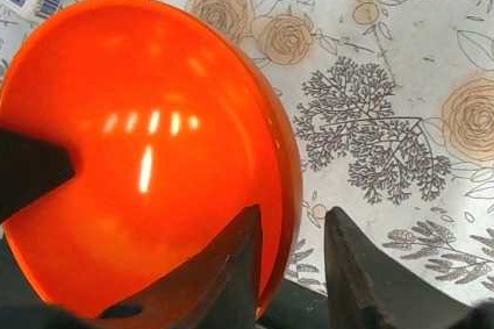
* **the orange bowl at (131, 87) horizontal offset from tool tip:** left by 56mm
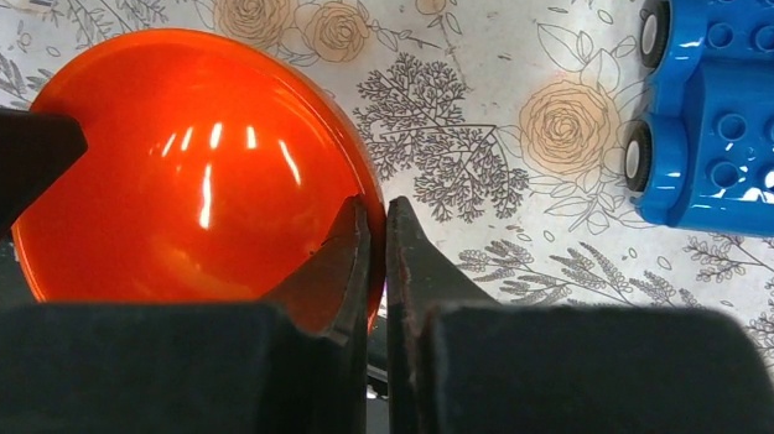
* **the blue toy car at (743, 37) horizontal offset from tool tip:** right by 130mm
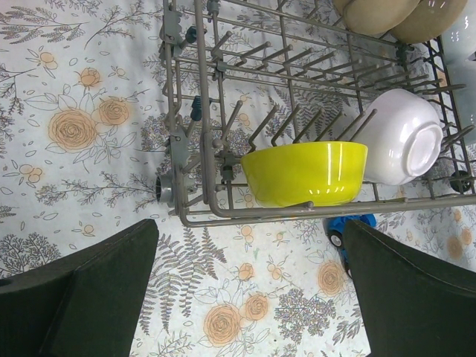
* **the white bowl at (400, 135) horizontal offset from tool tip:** right by 145mm
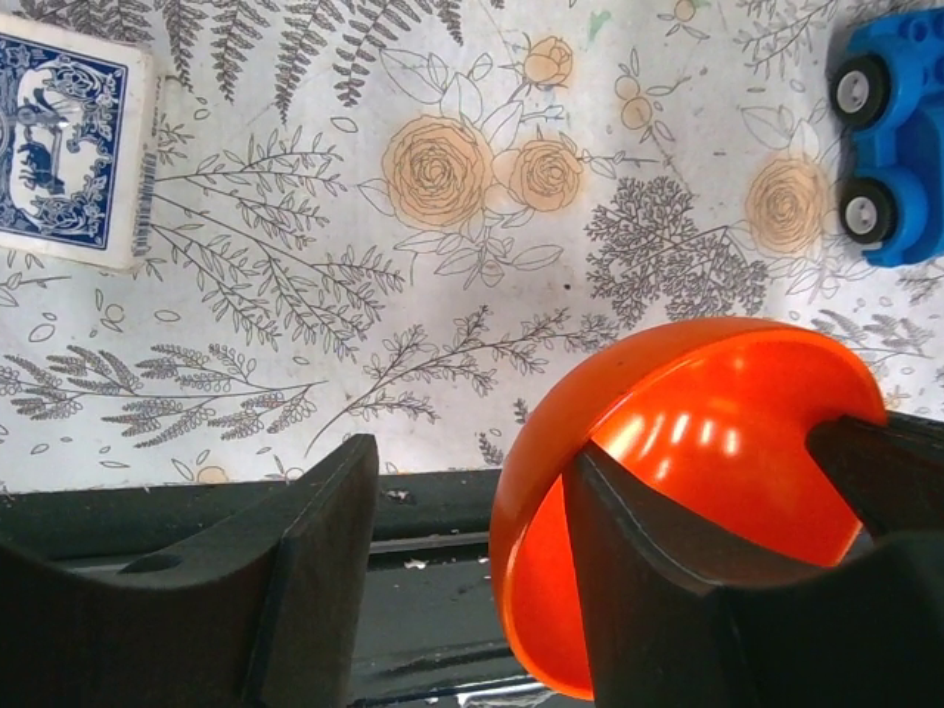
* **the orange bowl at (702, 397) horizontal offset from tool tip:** right by 67mm
